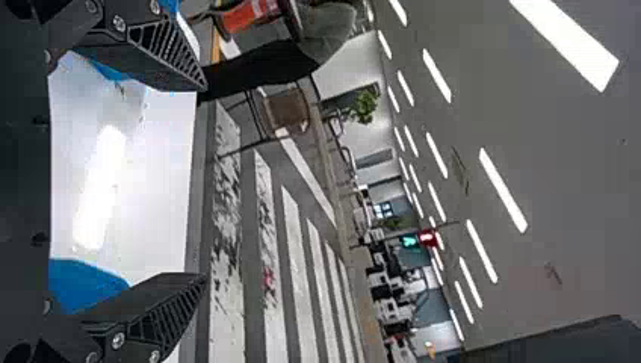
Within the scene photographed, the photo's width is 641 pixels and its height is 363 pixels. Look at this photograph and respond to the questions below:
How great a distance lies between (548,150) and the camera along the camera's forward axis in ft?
9.515

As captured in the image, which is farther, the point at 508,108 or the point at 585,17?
the point at 508,108

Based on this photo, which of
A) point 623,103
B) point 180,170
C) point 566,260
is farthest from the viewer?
point 566,260

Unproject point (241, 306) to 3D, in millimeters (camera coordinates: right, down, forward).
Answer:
(-565, 849, 2201)

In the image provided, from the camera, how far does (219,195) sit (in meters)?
2.397

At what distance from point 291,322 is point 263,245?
0.740 m

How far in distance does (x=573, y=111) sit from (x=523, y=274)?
2354 millimetres

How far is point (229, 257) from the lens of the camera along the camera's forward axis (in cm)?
225.4

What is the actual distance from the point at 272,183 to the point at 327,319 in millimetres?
1831

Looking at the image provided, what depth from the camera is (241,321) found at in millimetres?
2142

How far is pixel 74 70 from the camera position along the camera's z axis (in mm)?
446

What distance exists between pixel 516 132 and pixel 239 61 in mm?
2806

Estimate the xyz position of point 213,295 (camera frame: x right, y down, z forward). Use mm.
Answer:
(-661, 687, 1943)

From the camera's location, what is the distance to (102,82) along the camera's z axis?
48.9 centimetres

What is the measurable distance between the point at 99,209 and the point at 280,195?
3368 millimetres

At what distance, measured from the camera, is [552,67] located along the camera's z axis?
8.362ft

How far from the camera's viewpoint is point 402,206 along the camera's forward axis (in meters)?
7.254

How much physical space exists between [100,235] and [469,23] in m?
4.202

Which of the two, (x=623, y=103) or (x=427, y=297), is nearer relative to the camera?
(x=623, y=103)

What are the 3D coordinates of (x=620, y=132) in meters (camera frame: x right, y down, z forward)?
(1.901, -0.308, 2.094)

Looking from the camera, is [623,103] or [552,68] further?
[552,68]

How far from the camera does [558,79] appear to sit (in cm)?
252.4

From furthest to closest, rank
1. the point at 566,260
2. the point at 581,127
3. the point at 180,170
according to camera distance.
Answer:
the point at 566,260, the point at 581,127, the point at 180,170
